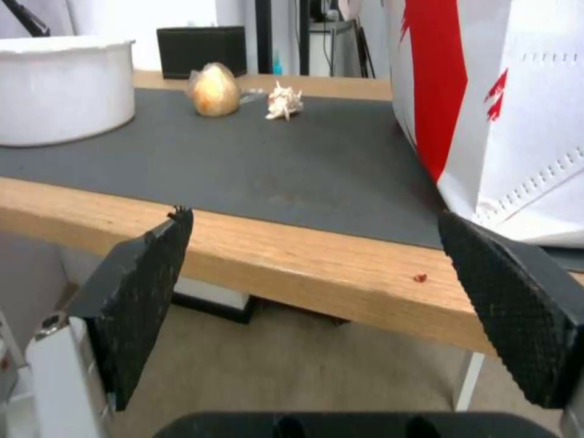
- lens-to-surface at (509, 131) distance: 7.9 in
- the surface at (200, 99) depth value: 19.2 in
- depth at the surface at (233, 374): 42.0 in
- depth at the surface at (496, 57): 7.5 in
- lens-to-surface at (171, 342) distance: 46.6 in
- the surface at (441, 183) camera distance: 9.6 in
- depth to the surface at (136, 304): 3.3 in
